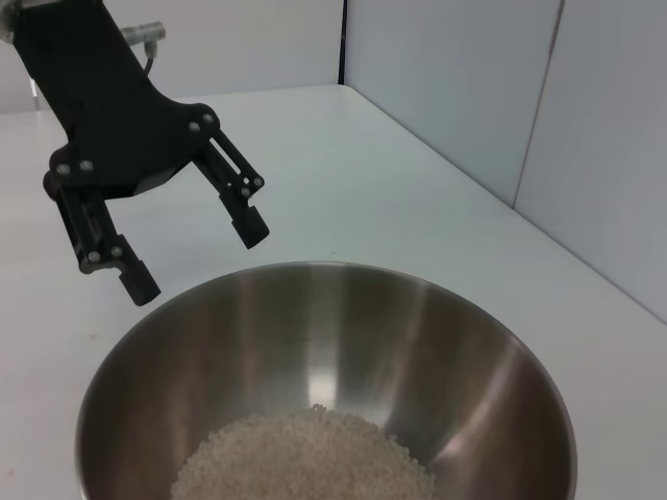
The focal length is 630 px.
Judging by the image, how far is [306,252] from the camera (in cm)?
55.6

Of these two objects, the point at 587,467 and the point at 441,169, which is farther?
the point at 441,169

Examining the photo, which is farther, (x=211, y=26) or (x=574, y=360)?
(x=211, y=26)

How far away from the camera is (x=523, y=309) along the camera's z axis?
0.505 meters

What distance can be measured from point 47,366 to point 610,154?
1.505ft

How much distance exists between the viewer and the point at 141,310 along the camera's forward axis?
1.559 feet

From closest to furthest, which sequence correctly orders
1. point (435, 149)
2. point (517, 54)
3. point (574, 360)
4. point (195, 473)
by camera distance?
point (195, 473) → point (574, 360) → point (517, 54) → point (435, 149)

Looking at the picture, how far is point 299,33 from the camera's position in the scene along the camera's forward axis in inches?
35.93

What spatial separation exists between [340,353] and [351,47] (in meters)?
0.667

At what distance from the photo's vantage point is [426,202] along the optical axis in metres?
0.647

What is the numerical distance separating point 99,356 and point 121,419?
139 mm

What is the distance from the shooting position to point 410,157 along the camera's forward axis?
2.427ft

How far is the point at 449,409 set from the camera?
1.179 feet

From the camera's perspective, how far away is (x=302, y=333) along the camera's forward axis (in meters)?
0.392

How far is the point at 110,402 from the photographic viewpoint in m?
0.302

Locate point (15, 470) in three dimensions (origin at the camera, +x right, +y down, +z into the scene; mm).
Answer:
(-180, 121, 353)

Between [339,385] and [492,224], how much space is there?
0.293 meters

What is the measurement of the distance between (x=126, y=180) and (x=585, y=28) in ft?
1.357

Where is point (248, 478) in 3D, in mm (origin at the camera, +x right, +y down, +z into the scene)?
(-49, 121, 339)

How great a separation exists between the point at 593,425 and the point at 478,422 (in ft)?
0.353

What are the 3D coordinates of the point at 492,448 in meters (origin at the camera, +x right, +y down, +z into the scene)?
(0.080, 0.104, 0.333)

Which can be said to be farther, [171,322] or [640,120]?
[640,120]

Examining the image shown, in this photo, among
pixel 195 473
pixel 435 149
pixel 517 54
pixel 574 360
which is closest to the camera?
pixel 195 473
